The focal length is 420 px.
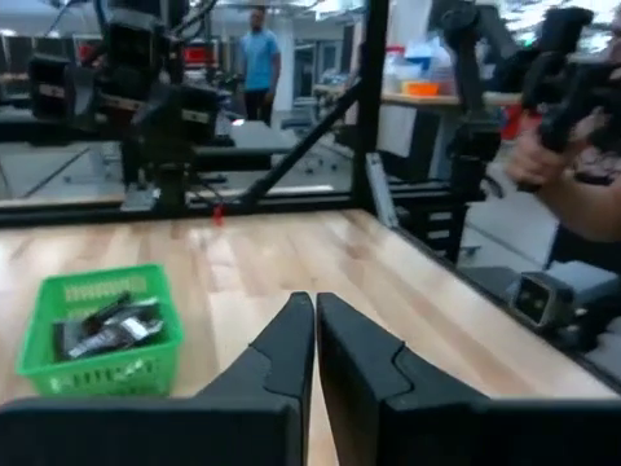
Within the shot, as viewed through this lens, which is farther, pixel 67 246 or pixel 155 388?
pixel 67 246

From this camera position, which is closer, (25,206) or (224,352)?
(224,352)

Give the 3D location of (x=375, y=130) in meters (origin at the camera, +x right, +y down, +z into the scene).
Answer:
(0.119, -0.190, 0.789)

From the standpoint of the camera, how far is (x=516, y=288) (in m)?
0.464

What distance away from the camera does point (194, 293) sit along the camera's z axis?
18.42 inches

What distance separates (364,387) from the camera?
0.066 metres

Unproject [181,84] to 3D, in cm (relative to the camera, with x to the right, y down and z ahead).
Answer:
(-13.2, -15.2, 42.0)

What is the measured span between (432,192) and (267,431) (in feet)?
2.884

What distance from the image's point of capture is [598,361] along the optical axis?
0.393 m

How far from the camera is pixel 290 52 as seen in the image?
12.910 ft

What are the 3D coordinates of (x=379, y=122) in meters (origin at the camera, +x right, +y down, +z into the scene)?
(0.125, -0.203, 0.784)

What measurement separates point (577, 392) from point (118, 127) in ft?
1.601

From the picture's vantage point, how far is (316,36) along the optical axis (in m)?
3.963

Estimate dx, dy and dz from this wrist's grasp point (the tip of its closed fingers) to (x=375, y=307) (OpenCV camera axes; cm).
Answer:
(6.9, 6.1, 35.3)

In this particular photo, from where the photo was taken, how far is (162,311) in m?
0.377

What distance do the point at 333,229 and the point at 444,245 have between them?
1.115 ft

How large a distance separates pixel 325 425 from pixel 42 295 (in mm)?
261

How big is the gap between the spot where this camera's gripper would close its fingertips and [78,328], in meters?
0.318

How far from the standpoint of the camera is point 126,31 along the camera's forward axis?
39.6cm

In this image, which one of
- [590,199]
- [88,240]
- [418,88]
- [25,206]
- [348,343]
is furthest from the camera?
[418,88]

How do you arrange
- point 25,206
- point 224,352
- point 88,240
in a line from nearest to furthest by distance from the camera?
point 224,352
point 88,240
point 25,206

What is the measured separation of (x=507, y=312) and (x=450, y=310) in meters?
0.060

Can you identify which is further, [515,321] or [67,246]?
[67,246]

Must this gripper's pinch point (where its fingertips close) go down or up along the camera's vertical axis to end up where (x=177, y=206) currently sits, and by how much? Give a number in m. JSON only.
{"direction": "up", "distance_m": 0.066}

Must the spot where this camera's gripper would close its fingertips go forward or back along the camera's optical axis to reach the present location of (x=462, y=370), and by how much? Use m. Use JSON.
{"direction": "forward", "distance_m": 0.263}

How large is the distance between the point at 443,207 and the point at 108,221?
2.097 ft

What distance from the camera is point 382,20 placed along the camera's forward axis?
71.0cm
